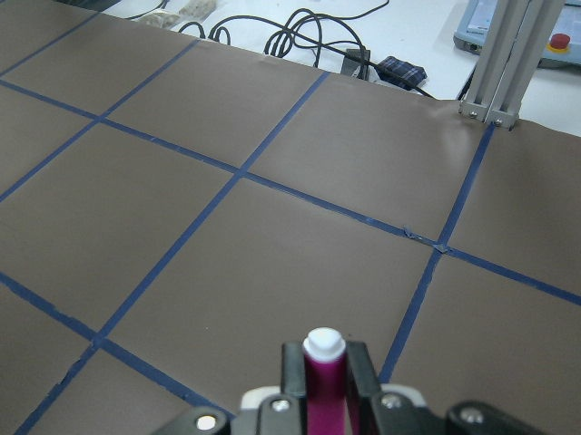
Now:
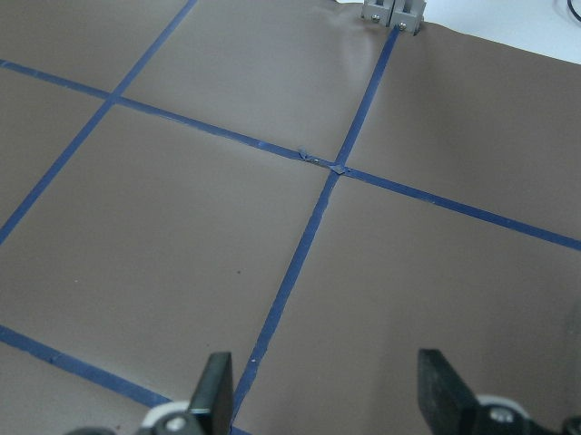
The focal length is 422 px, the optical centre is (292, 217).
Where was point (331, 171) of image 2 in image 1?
[434, 249]
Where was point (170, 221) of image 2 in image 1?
[288, 282]
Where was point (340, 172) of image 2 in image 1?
[443, 251]
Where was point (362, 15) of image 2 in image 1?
[460, 112]
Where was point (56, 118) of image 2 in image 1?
[194, 186]
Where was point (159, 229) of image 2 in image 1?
[278, 289]
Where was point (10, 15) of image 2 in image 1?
[158, 100]
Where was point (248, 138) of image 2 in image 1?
[357, 214]
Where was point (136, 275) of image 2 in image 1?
[258, 328]
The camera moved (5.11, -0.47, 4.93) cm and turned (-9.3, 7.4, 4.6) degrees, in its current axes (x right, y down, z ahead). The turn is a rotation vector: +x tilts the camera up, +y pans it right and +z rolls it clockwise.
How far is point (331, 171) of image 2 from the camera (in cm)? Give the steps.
In image 1: (434, 249)
Lens distortion: small
Without the rotation = (434, 249) rotated by (9.3, -7.4, -4.6) degrees = (375, 171)
Shift in x = 375 − 331 = 44 px
Pixels from centre = 375 − 292 = 83 px
Depth = (focal length × move right − pixels from centre × move ahead) ÷ shift = (422 × 5.11 − 83 × 4.93) ÷ 44 = (2156.42 − 409.19) ÷ 44 = 1747.23 ÷ 44 = 39.7 cm
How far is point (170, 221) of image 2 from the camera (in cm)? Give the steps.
In image 1: (288, 282)
Lens distortion: small
Without the rotation = (288, 282) rotated by (9.3, -7.4, -4.6) degrees = (236, 216)
Shift in x = 236 − 170 = 66 px
Pixels from centre = 236 − 292 = -56 px
Depth = (focal length × move right − pixels from centre × move ahead) ÷ shift = (422 × 5.11 − (-56) × 4.93) ÷ 66 = (2156.42 − (-276.08)) ÷ 66 = 2432.5 ÷ 66 = 36.9 cm
